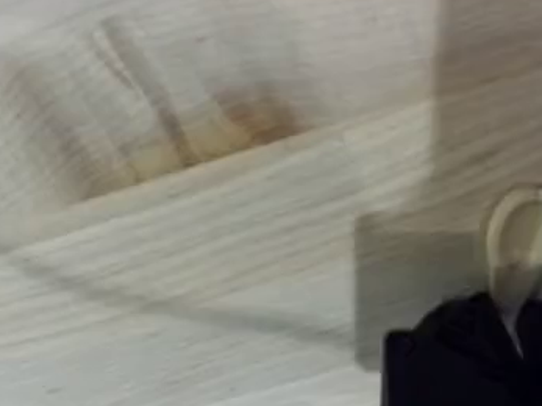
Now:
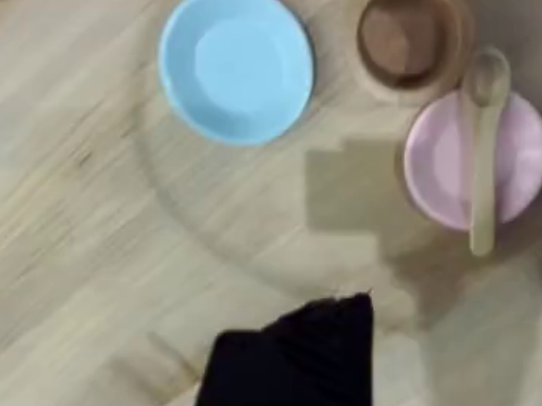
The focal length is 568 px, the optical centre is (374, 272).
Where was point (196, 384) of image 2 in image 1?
[180, 170]
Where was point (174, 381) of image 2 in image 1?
[137, 147]
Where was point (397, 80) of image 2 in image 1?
out of view
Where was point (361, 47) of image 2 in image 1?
out of view
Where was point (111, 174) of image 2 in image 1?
out of view
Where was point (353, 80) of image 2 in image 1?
out of view
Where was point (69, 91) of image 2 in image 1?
out of view
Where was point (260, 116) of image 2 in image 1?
out of view
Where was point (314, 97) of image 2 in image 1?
out of view
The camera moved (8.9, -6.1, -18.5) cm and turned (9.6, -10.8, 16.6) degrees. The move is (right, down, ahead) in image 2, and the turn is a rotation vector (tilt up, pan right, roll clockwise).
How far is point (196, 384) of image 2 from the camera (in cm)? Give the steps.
Same point in image 1: (180, 170)
Lens distortion: small
Without the rotation = (180, 170) rotated by (-9.6, 10.8, -16.6) degrees = (287, 309)
Disparity in x = 287 - 196 = 91 px
Pixels from centre = 287 - 374 = -87 px
Depth = (focal length * move right - pixels from centre * move ahead) / disparity = (568 * 8.9 - (-87) * (-18.5)) / 91 = (5055.2 - 1609.5) / 91 = 3445.7 / 91 = 37.9 cm
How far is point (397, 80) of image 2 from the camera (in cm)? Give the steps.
Same point in image 1: out of view, so can't triangulate
Depth ≈ 28.0 cm
